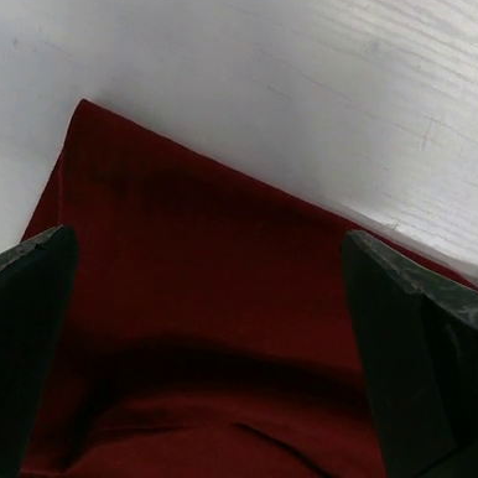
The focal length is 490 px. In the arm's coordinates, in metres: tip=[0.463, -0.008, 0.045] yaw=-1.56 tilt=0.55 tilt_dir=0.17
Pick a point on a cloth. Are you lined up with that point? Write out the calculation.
Cloth: pixel (196, 292)
Going straight down, the gripper lands at: (216, 209)
Gap right in the picture ≈ -0.007 m
Gap up in the picture ≈ -0.034 m
Picture right, in the arm's axes = (cos(yaw), sin(yaw)) = (cos(-1.56), sin(-1.56)) = (0.011, -1.000)
Picture up, in the arm's axes = (-sin(yaw), cos(yaw)) = (1.000, 0.011)
Move = gap right × picture right + gap up × picture up = -0.007 × (0.011, -1.000) + (-0.034) × (1.000, 0.011) = (-0.034, 0.007) m
Target = tip + move = (0.463, -0.008) + (-0.034, 0.007) = (0.429, -0.001) m
Length of the move = √((-0.034)² + 0.007²) = 0.035 m
Lined up (within 0.02 m)? 0.035 ≥ 0.02, so no
